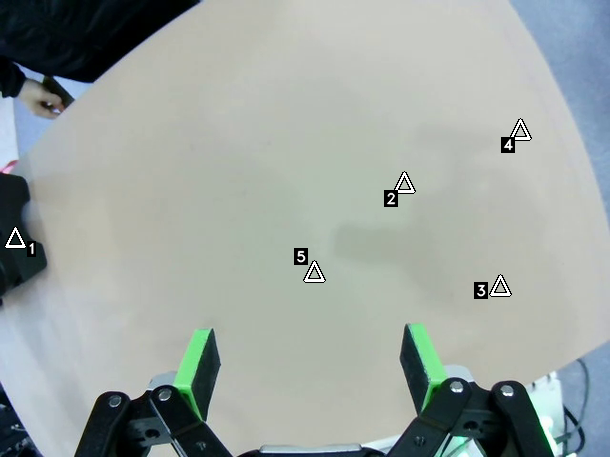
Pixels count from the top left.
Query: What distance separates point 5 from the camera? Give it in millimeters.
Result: 365 mm
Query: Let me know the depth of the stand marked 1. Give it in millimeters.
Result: 400 mm
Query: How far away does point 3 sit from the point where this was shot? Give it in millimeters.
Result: 325 mm
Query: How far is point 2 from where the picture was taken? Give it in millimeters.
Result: 336 mm
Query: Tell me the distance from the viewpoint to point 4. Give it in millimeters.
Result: 303 mm
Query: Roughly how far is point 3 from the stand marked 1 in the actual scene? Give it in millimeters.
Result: 662 mm
